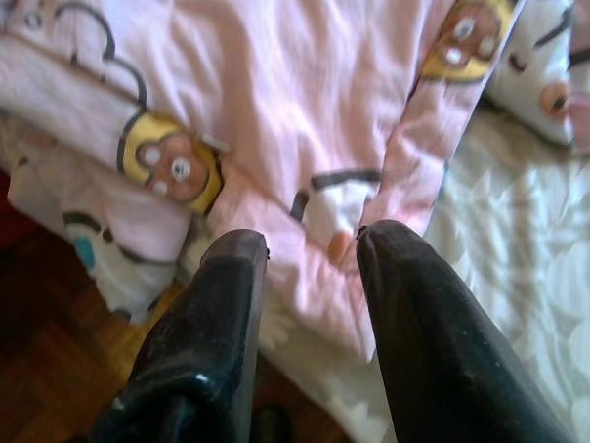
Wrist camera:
**Question:** How far from the camera would you say pixel (432,74) is? Use a full sentence.
**Answer:** The distance between the camera and pixel (432,74) comes out to 28.3 centimeters.

**Question:** What is the depth value of pixel (100,66)? Use a full sentence.
**Answer:** Relative to the camera, pixel (100,66) sits at a depth of 23.7 centimeters.

**Question:** Find the distance between pixel (492,258) and the camera. Tell me briefly.
**Answer:** Pixel (492,258) has a depth from the camera of 29.2 centimeters.

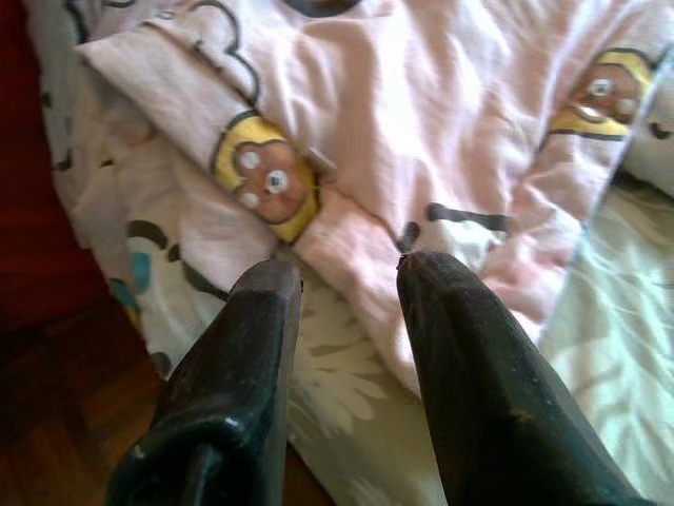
**Question:** How far from the camera would you say pixel (484,67) is? Use a full sentence.
**Answer:** The distance between the camera and pixel (484,67) comes out to 29.1 centimeters.

**Question:** What is the depth value of pixel (85,333)? Use a full sentence.
**Answer:** Relative to the camera, pixel (85,333) sits at a depth of 76.2 centimeters.

**Question:** Find the distance between pixel (348,474) and the camera. Tell me briefly.
**Answer:** Pixel (348,474) has a depth from the camera of 28.0 centimeters.

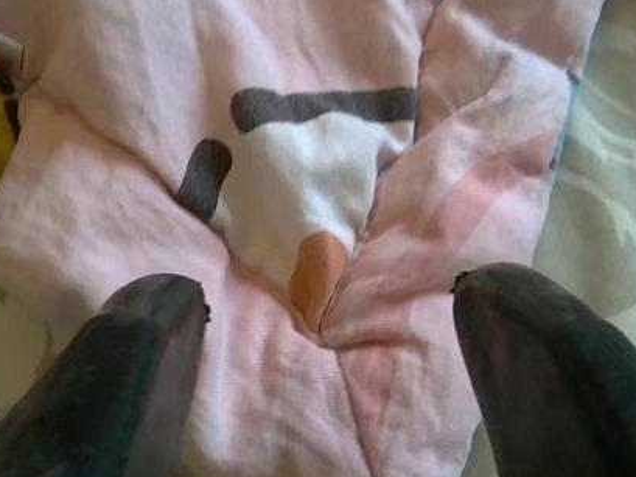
**Question:** How far from the camera would you say pixel (286,375) is? Use a full sentence.
**Answer:** The distance between the camera and pixel (286,375) comes out to 14.9 centimeters.

**Question:** What is the depth value of pixel (45,252)? Use a full sentence.
**Answer:** Relative to the camera, pixel (45,252) sits at a depth of 15.3 centimeters.

**Question:** Find the distance between pixel (327,356) and the camera. Tell me briefly.
**Answer:** Pixel (327,356) has a depth from the camera of 15.1 centimeters.

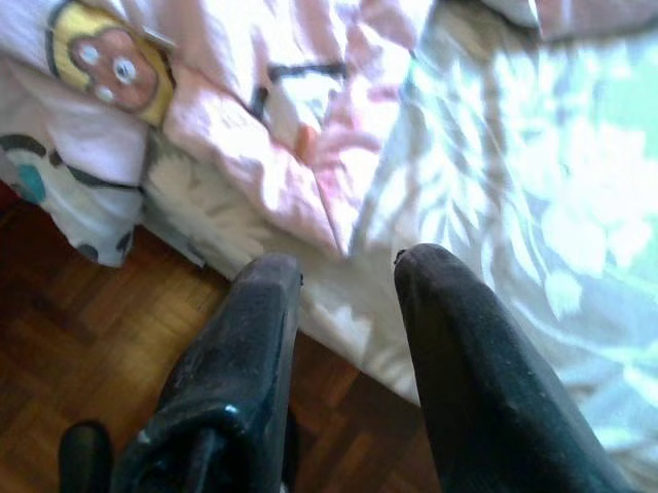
**Question:** How far from the camera would you say pixel (48,175) is? Use a full sentence.
**Answer:** The distance between the camera and pixel (48,175) comes out to 28.9 centimeters.

**Question:** What is the depth value of pixel (470,207)? Use a full sentence.
**Answer:** Relative to the camera, pixel (470,207) sits at a depth of 29.4 centimeters.

**Question:** Find the distance between pixel (331,290) and the camera. Tell me briefly.
**Answer:** Pixel (331,290) has a depth from the camera of 30.1 centimeters.

